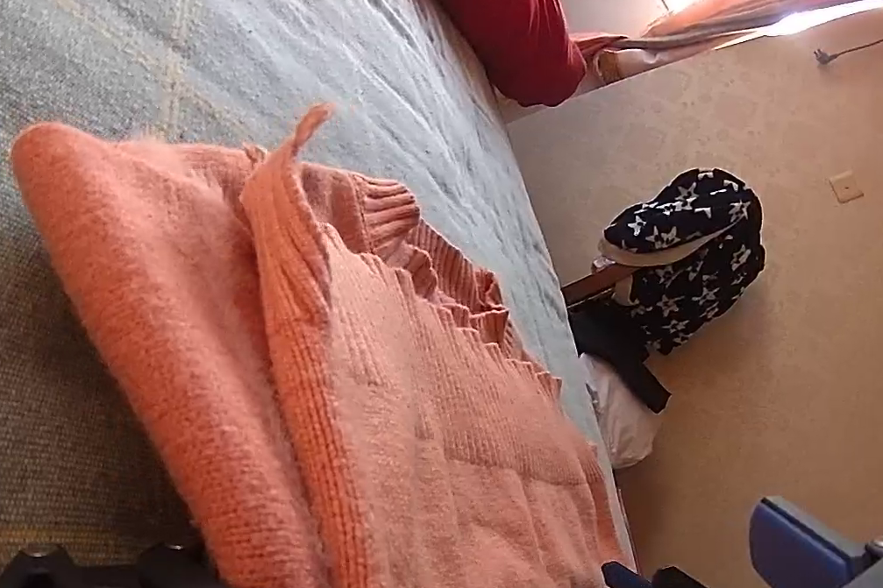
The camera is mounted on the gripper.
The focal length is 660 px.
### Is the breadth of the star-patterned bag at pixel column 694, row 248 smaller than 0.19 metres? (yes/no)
no

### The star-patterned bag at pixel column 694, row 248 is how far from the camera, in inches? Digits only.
56.3

